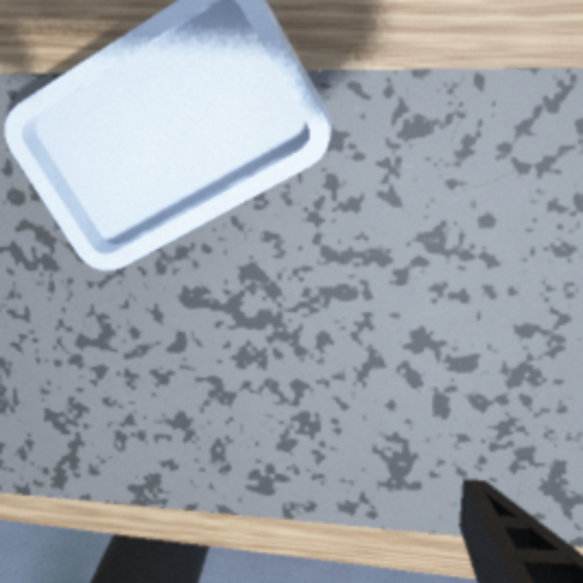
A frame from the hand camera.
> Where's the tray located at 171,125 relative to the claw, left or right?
Left
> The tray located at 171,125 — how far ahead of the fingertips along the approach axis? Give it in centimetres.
~19.9 centimetres
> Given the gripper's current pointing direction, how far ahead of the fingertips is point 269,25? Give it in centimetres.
~17.6 centimetres
